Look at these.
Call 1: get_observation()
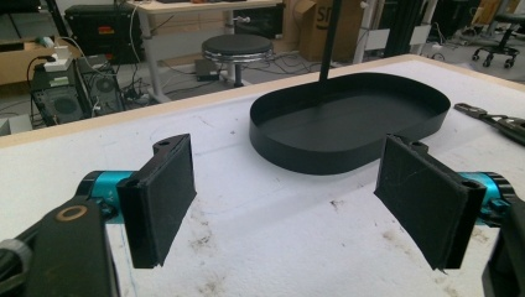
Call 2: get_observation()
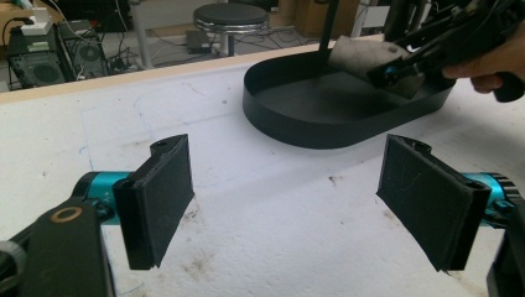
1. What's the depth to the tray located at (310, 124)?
Around 9.8 inches.
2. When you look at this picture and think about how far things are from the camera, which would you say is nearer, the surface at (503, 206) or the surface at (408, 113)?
The surface at (503, 206).
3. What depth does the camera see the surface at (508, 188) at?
Around 2.9 inches.
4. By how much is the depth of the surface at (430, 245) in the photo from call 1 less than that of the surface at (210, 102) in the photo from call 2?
9.6 inches.
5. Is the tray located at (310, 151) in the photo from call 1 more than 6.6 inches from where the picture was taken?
Yes.
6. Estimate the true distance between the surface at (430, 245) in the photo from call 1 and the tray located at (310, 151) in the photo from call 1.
Around 7.6 inches.
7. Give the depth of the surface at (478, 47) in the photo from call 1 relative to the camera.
Around 115.1 inches.
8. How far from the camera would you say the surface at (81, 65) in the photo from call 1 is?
Around 56.4 inches.
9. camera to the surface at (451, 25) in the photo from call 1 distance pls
Around 122.0 inches.
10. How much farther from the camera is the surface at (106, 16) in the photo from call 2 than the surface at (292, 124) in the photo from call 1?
62.2 inches.
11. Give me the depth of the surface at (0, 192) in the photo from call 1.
Around 9.9 inches.
